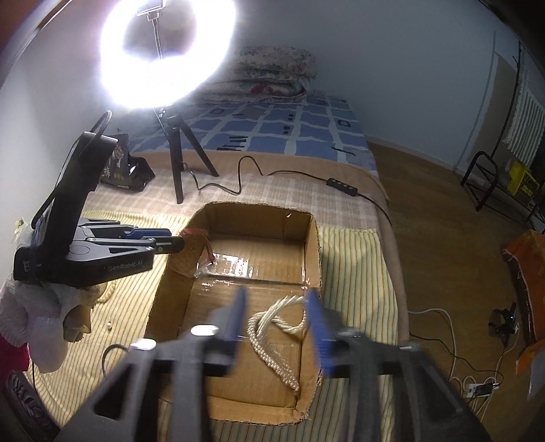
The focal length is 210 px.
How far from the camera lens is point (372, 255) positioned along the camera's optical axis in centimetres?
31.0

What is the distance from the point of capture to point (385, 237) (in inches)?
14.12

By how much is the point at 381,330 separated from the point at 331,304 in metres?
0.081

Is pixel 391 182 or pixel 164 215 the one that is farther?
pixel 391 182

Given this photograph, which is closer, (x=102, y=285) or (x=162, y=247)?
(x=162, y=247)

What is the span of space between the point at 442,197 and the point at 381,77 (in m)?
0.929

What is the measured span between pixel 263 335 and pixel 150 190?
40.8 cm

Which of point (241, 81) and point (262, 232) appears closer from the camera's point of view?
point (262, 232)

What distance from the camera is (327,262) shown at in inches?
11.96

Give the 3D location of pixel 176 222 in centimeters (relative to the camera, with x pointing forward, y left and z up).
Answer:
(35.5, 17.9, 2.5)

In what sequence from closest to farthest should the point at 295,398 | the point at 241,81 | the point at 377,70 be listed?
1. the point at 295,398
2. the point at 241,81
3. the point at 377,70

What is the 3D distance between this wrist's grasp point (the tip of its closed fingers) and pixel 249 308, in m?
0.144

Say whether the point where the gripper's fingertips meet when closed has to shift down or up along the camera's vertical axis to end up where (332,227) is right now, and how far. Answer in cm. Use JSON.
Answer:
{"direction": "up", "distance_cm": 5.3}

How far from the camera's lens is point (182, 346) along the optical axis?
0.066 meters

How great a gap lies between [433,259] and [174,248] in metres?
0.967

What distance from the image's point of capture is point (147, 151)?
1.906 ft

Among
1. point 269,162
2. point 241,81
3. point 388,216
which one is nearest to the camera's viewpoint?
point 388,216

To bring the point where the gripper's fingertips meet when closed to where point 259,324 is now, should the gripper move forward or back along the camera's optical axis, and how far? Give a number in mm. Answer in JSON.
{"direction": "forward", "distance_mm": 112}

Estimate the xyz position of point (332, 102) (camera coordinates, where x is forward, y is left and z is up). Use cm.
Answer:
(105.8, -35.8, 82.5)

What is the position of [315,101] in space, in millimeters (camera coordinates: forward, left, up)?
(1022, -241, 791)

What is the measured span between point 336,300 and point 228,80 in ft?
3.642

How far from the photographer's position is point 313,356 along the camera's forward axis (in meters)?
0.183

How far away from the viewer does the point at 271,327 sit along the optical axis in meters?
0.242

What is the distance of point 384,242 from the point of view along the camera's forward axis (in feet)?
1.148

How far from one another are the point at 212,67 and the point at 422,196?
1261 mm

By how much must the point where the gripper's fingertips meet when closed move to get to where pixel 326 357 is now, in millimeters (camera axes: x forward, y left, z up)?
(-63, -18, -8)

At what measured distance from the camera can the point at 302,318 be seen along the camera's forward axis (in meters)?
0.251
